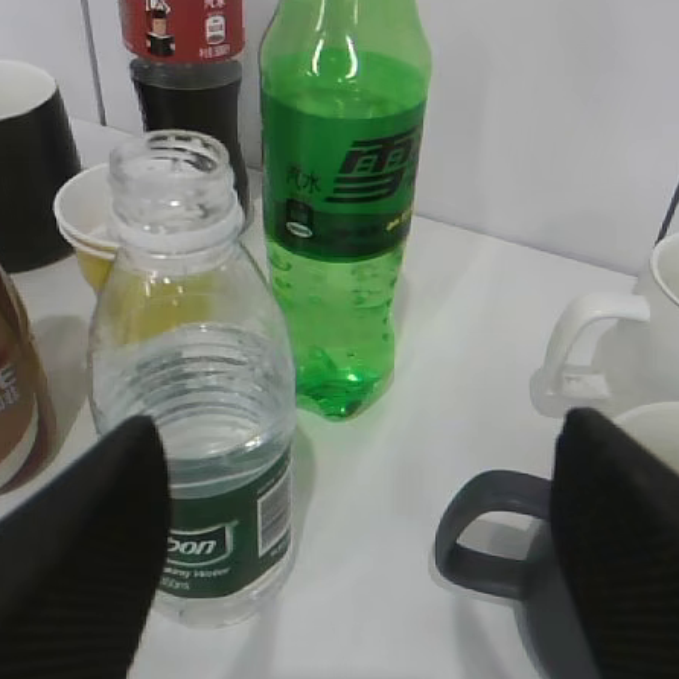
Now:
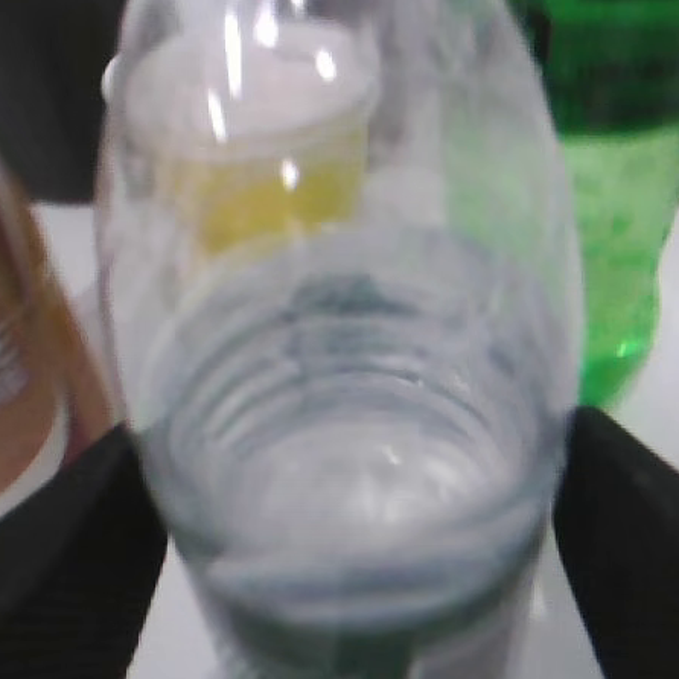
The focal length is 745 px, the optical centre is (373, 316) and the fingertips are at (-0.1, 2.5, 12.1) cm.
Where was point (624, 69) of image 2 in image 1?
[350, 231]
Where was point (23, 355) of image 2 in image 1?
[20, 380]
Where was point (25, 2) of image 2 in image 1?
out of view
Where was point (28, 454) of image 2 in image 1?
[16, 439]
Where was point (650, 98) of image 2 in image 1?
[365, 243]
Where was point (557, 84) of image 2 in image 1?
[320, 236]
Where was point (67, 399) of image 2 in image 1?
[37, 407]
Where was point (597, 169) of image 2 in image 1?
[345, 273]
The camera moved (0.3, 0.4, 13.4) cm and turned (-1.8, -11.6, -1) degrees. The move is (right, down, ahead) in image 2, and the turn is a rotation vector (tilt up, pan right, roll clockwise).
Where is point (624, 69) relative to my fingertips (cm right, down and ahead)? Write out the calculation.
Same point in image 1: (350, 231)
Lens distortion: small
With the camera's turn undone = (350, 231) rotated by (1.8, 11.6, 1) degrees = (504, 207)
Parallax in y = 207 - 69 = 138 px
Pixels from centre = 207 - 316 = -109 px
Depth = (focal length * move down - pixels from centre * move ahead) / parallax = (745 * 0.4 - (-109) * 13.4) / 138 = (298 - (-1460.6)) / 138 = 1758.6 / 138 = 12.7 cm
Right of the camera = (x - centre x) * depth / focal length = (624 - 373) * 12.7 / 745 = 4.3 cm
Down from the camera = (y - centre y) * depth / focal length = (69 - 316) * 12.7 / 745 = -4.2 cm
From the fingertips = (right, down, depth) - fingertips = (4.3, -4.2, 12.7) - (-0.1, 2.5, 12.1) = (4.4, -6.7, 0.6) cm
Between the fingers? no
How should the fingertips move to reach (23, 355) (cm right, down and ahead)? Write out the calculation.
Same point in image 1: (20, 380)
Lens distortion: small
With the camera's turn undone = (20, 380) rotated by (1.8, 11.6, 1) degrees = (190, 348)
Parallax in x = 190 - 23 = 167 px
Pixels from centre = 190 - 373 = -183 px
Depth = (focal length * move right - pixels from centre * move ahead) / parallax = (745 * 0.3 - (-183) * 13.4) / 167 = (223.5 - (-2452.2)) / 167 = 2675.7 / 167 = 16.0 cm
Right of the camera = (x - centre x) * depth / focal length = (23 - 373) * 16.0 / 745 = -7.5 cm
Down from the camera = (y - centre y) * depth / focal length = (355 - 316) * 16.0 / 745 = 0.8 cm
From the fingertips = (right, down, depth) - fingertips = (-7.5, 0.8, 16.0) - (-0.1, 2.5, 12.1) = (-7.4, -1.7, 3.9) cm
Between the fingers? no
